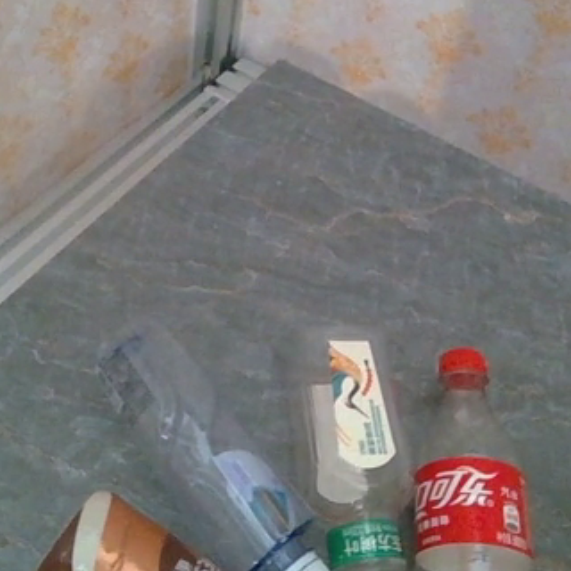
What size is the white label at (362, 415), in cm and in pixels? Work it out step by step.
Real size: about 7.4 cm
Edges: (355, 340), (368, 468)
Size in the image = sqrt((368 - 355)^2 + (468 - 340)^2) = 129 px
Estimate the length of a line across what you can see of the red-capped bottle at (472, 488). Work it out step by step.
Real size: about 5.8 cm
Edges: (415, 490), (524, 487)
Size in the image = sqrt((524 - 415)^2 + (490 - 487)^2) = 109 px
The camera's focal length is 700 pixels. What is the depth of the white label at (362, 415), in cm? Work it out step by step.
Depth = focal length * real size / size in the image = 700 * 7.4 / 129 = 40.2 cm
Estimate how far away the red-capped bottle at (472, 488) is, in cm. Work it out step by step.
Depth = focal length * real size / size in the image = 700 * 5.8 / 109 = 37.2 cm
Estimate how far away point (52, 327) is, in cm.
46.1
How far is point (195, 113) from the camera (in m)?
0.653
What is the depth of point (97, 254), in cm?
50.6
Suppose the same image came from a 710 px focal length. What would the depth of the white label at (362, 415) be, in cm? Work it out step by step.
Depth = focal length * real size / size in the image = 710 * 7.4 / 129 = 40.7 cm
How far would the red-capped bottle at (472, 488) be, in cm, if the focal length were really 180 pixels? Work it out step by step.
Depth = focal length * real size / size in the image = 180 * 5.8 / 109 = 9.6 cm
